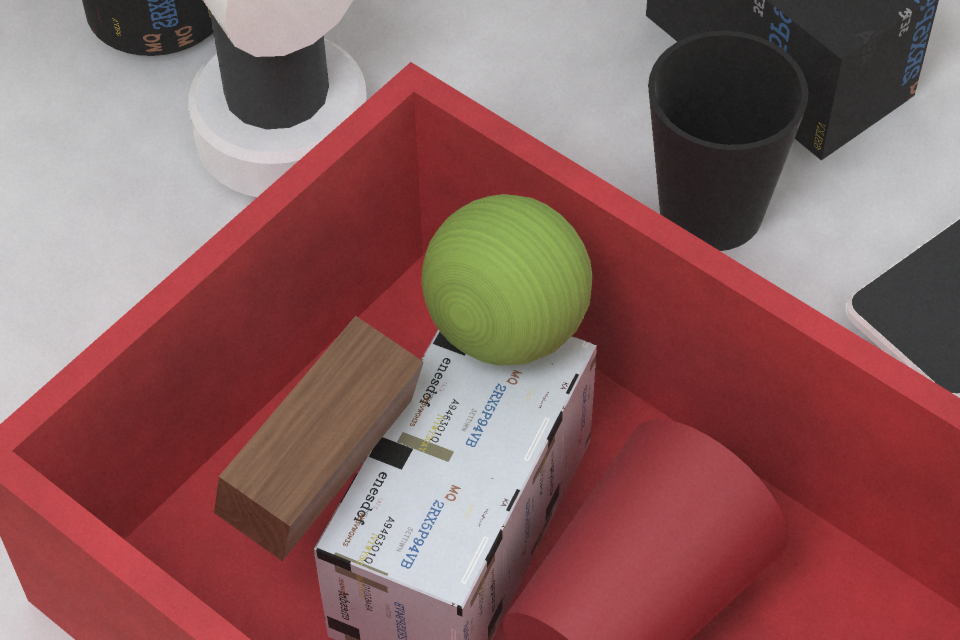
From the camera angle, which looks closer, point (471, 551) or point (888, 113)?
point (471, 551)

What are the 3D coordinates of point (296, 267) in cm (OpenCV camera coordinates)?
(-8.0, -2.3, 84.8)

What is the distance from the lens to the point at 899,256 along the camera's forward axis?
944 millimetres

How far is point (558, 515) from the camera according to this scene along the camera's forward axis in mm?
860

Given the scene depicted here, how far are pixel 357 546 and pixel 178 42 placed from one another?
0.36 meters

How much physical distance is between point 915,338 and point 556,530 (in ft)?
0.64

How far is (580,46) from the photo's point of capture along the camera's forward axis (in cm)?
102.6

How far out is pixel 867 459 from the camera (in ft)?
2.63

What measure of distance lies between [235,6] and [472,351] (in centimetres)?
19.4

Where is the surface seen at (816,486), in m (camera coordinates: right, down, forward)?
(0.145, 0.072, 0.843)

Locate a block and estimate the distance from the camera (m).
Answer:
(317, 438), 0.749 m

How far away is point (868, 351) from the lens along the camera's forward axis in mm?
767

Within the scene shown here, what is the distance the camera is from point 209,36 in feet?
3.39

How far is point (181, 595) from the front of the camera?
2.324 feet

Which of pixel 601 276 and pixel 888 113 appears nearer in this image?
pixel 601 276

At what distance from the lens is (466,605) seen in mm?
753

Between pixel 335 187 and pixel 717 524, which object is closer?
pixel 717 524

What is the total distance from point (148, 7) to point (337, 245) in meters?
0.20
